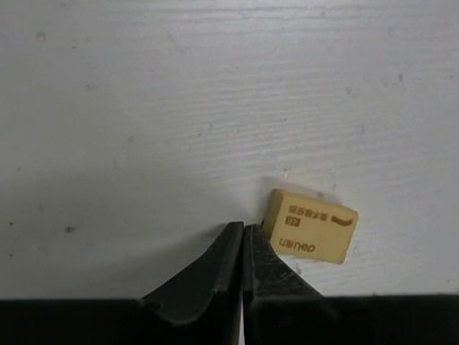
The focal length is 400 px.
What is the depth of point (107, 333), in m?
0.032
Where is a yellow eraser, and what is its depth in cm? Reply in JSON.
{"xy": [306, 227], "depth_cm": 14.9}
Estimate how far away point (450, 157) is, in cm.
17.3
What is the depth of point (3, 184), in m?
0.127
